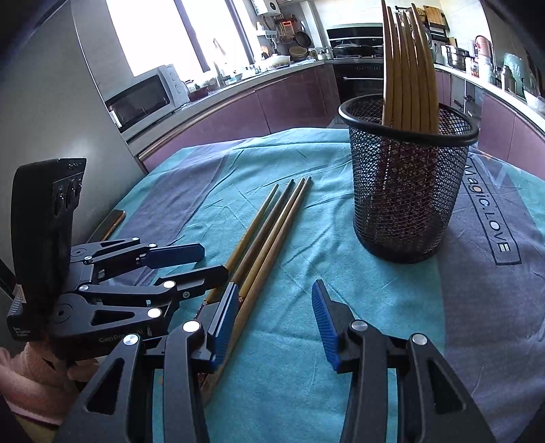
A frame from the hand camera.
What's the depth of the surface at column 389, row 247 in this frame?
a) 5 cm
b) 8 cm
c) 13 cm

c

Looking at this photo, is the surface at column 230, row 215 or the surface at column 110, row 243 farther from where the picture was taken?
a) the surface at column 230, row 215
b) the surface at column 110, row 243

a

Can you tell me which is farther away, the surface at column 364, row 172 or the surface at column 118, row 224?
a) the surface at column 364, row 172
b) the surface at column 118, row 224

b

